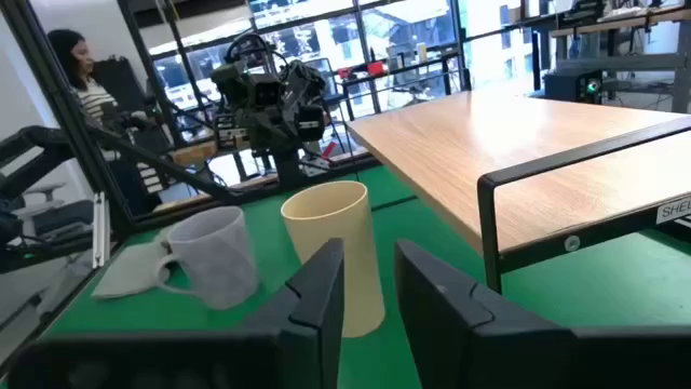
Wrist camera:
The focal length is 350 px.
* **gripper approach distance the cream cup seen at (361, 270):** 0.159 metres
